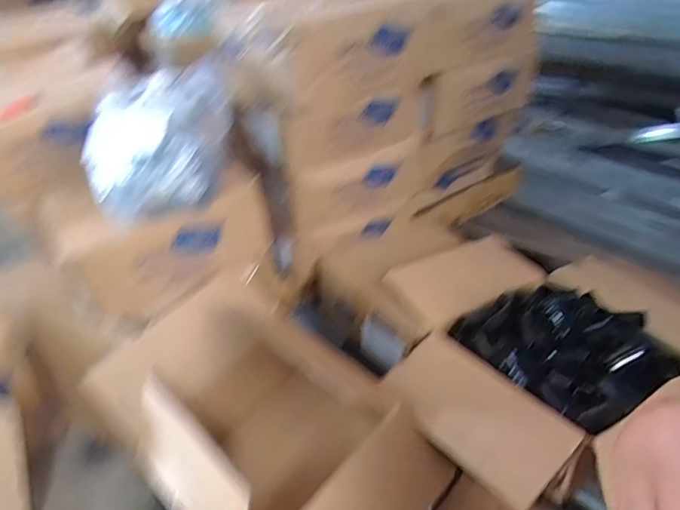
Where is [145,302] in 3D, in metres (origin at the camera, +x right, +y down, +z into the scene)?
(-0.328, 0.081, 0.805)

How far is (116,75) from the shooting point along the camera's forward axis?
39.95 inches

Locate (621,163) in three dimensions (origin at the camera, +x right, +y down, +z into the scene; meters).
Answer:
(1.002, -0.326, 1.696)

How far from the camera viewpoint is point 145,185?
0.713 metres

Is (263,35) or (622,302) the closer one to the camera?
(263,35)

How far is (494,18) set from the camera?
3.788 feet

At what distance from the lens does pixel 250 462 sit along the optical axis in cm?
78.3

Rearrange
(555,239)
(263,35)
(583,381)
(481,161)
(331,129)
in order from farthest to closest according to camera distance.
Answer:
(555,239)
(481,161)
(331,129)
(263,35)
(583,381)

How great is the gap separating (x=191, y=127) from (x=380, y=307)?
0.450 metres

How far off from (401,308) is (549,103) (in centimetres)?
172.0

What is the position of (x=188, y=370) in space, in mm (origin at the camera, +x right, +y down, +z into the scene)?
(-254, 194, 798)

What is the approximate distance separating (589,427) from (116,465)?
0.784 m

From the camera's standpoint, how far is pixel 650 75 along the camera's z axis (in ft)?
5.565

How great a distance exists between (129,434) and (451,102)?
0.978 meters

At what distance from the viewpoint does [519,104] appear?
1158mm

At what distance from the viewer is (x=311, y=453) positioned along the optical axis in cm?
79.2

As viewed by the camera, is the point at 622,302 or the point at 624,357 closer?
the point at 624,357

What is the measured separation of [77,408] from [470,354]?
718 millimetres

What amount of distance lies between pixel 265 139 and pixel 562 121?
5.951 ft

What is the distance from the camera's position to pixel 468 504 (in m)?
0.762

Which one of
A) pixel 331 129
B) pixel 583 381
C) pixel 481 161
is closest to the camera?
pixel 583 381

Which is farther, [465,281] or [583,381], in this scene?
[465,281]

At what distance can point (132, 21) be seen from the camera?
1389 mm
